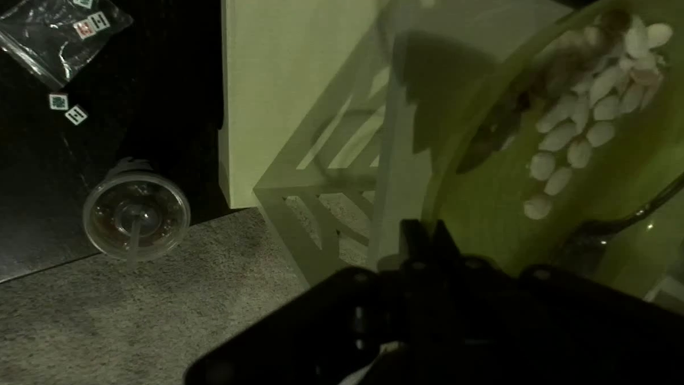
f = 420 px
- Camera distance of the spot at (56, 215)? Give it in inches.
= 20.7
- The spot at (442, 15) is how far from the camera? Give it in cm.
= 18.3
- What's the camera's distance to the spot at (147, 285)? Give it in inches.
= 41.4
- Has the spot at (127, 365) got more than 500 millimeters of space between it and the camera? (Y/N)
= Y
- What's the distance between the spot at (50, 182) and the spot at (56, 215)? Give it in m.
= 0.044
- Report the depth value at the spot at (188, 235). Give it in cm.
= 104.9
